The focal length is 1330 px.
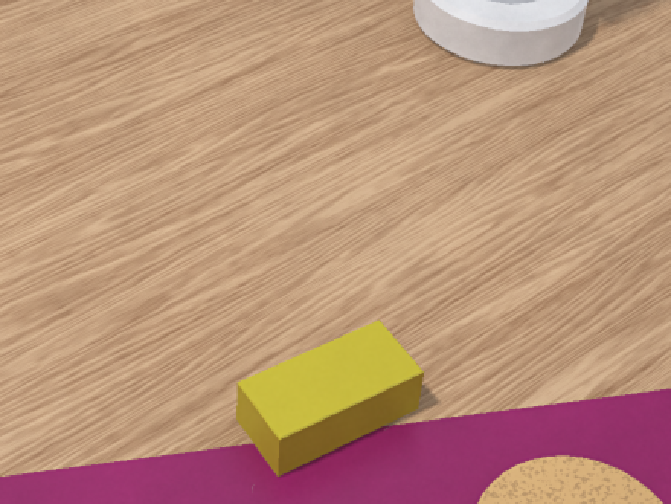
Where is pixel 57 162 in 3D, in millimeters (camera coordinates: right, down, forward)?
(-163, -52, 786)

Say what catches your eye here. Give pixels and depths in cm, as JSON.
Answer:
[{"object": "block", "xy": [328, 396], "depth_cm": 63.3}]

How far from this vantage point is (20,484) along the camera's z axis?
0.624 metres

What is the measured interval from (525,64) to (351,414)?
1.096 ft

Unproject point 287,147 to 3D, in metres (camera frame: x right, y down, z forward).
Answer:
(-0.029, -0.063, 0.808)

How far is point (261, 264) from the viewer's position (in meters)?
0.736

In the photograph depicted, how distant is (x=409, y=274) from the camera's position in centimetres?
73.8

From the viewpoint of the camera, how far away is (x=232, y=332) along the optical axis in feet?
2.296

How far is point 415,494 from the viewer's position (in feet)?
2.077

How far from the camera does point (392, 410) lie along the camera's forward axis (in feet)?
2.149

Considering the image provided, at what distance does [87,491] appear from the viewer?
2.046 feet

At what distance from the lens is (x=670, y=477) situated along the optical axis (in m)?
0.649
